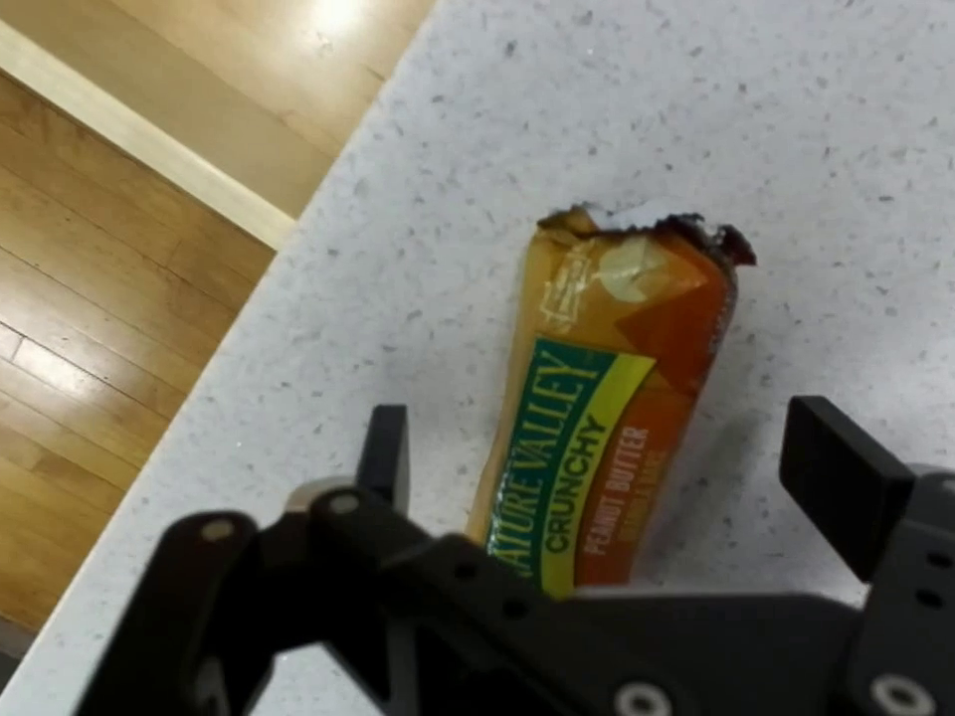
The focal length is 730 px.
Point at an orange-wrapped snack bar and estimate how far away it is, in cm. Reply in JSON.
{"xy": [629, 291], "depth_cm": 14.3}
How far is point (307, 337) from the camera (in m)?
0.176
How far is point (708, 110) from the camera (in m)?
0.151
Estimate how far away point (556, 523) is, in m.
0.162
